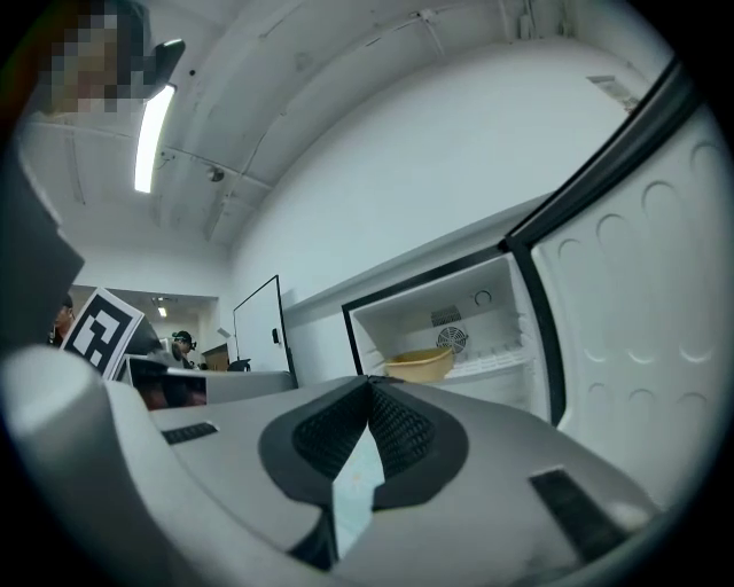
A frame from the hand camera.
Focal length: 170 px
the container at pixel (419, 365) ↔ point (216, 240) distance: 3.7 m
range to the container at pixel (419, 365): 0.4 m
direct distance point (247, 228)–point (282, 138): 1.5 m
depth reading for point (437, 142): 0.8 m
